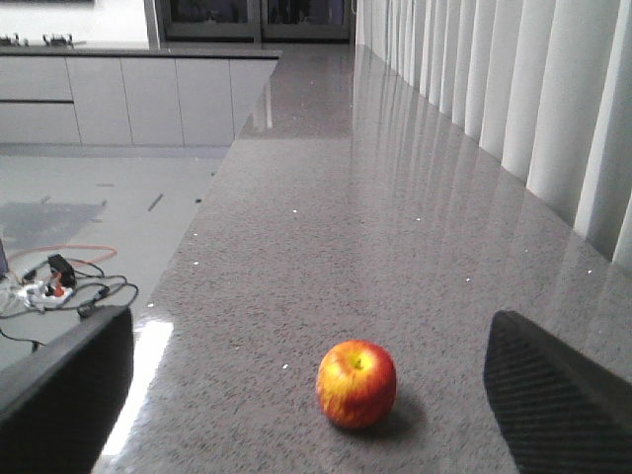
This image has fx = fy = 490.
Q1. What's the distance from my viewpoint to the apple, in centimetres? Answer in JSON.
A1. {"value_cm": 41.3}

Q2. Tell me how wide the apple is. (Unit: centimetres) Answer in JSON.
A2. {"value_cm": 6.9}

